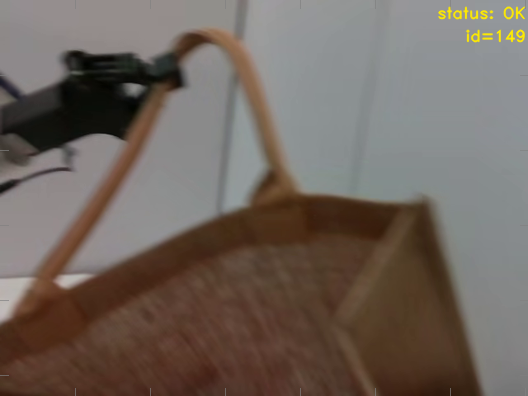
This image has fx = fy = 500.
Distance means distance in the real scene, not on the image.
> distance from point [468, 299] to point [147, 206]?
22.7 inches
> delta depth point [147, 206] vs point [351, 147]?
9.4 inches
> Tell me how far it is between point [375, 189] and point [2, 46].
22.3 inches
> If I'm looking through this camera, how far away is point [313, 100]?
28.6 inches
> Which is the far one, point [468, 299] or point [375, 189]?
point [375, 189]
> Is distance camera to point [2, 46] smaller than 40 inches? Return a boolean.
true
